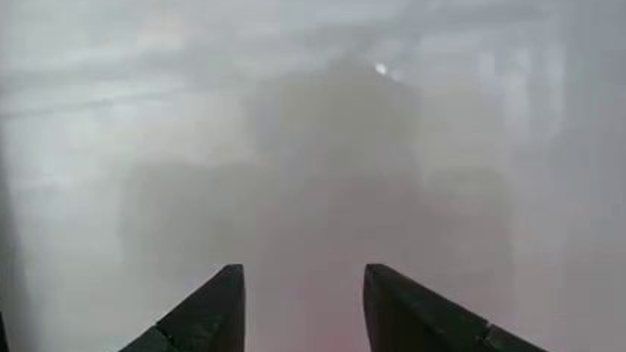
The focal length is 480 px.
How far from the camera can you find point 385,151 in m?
0.14

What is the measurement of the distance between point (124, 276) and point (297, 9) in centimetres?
8.9

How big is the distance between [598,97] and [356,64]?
2.58 inches

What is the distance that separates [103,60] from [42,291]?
7.0cm

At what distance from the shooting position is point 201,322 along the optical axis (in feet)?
0.24

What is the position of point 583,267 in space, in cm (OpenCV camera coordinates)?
(7.7, 2.7, 14.5)

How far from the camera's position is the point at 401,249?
141 mm

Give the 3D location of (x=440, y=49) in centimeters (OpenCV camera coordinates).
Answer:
(3.3, -3.3, 13.5)

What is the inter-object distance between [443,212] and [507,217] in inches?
0.72

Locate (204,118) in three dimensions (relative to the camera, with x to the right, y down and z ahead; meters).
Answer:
(-0.030, -0.016, 0.131)

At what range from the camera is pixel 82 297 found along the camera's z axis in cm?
13.5

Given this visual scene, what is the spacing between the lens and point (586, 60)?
0.14 m

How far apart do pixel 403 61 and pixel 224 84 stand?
0.159 ft

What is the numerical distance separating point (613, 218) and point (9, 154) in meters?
0.17

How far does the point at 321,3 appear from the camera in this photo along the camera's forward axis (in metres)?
0.13

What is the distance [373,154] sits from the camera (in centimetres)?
13.8

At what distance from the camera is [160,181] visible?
0.13 meters

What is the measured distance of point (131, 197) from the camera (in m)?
0.13
